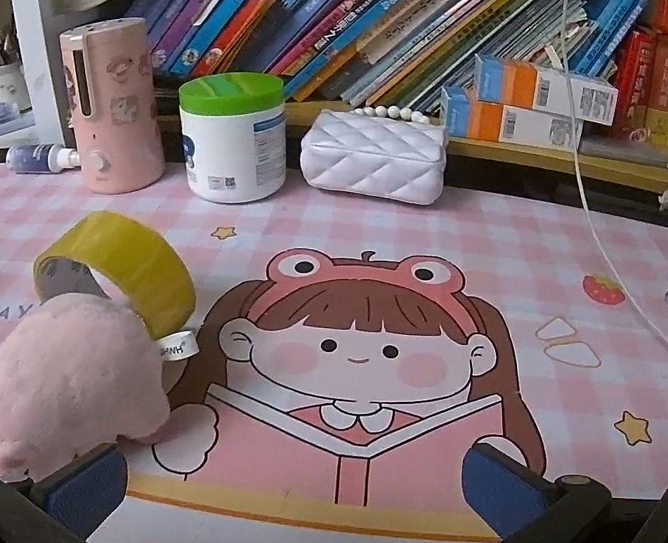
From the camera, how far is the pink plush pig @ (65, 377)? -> About 0.198 metres.
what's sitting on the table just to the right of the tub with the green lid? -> it's a small white quilted bag with a beaded handle.
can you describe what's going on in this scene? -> a robot gripper is over a desk with a pink checked cover that has a cartoon girl reading a book printed on it. a few everyday things sit on the desk, and behind them is a shelf full of leaning books with a couple of small boxes.
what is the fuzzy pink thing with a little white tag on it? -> it's a soft plush toy.
